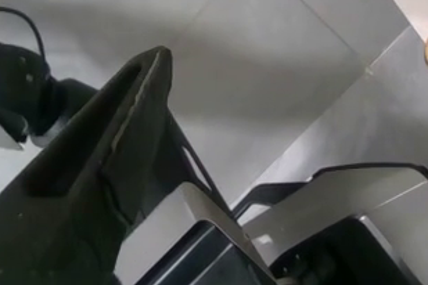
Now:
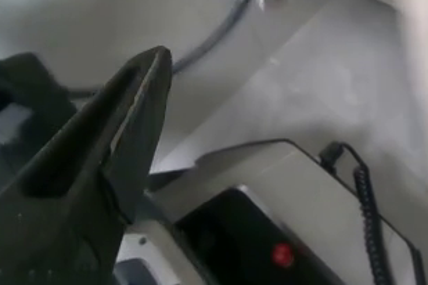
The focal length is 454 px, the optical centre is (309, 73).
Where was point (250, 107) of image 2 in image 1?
[385, 102]
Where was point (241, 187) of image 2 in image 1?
[362, 218]
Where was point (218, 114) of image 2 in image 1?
[351, 107]
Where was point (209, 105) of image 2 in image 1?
[343, 97]
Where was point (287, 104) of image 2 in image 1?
[426, 103]
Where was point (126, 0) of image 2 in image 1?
[239, 11]
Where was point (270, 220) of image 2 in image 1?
[394, 262]
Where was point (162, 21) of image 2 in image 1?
[281, 25]
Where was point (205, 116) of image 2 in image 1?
[339, 108]
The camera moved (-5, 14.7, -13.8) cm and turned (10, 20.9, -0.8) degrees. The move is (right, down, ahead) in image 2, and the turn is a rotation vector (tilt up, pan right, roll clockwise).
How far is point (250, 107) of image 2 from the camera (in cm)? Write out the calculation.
In image 1: (385, 102)
Lens distortion: small
Without the rotation = (385, 102) rotated by (-10, -20.9, 0.8) degrees = (216, 185)
Disparity in y = 185 - 107 = 78 px
Pixels from centre = 185 - 73 = 112 px
Depth = (focal length * move down - pixels from centre * move ahead) / disparity = (454 * 14.7 - 112 * (-13.8)) / 78 = (6673.8 - (-1545.6)) / 78 = 8219.4 / 78 = 105.4 cm
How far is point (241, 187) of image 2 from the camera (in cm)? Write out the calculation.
In image 1: (362, 218)
Lens distortion: small
Without the rotation = (362, 218) rotated by (-10, -20.9, 0.8) degrees = (188, 317)
Disparity in y = 317 - 187 = 130 px
Pixels from centre = 317 - 73 = 244 px
Depth = (focal length * move down - pixels from centre * move ahead) / disparity = (454 * 14.7 - 244 * (-13.8)) / 130 = (6673.8 - (-3367.2)) / 130 = 10041 / 130 = 77.2 cm
